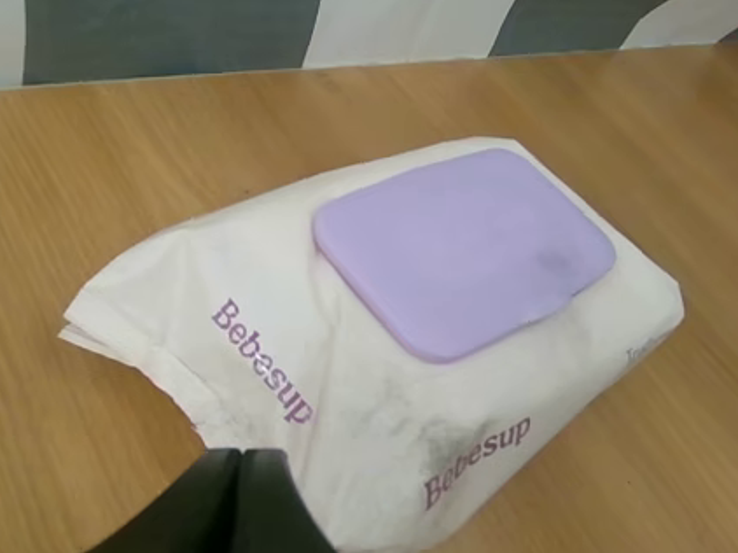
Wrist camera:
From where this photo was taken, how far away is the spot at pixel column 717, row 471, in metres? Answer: 0.315 m.
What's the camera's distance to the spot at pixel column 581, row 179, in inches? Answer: 16.5 in.
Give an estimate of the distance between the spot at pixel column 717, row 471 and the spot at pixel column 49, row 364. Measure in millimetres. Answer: 288 mm.
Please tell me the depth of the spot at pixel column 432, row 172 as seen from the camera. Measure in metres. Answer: 0.246 m.
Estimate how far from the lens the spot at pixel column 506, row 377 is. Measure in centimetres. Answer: 20.4 cm.
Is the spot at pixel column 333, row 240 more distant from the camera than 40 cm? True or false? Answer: False.
